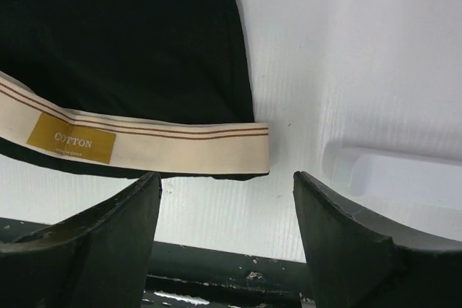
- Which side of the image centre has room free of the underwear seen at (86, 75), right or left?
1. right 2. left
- 1. right
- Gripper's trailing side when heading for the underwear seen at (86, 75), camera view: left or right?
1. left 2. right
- 2. right
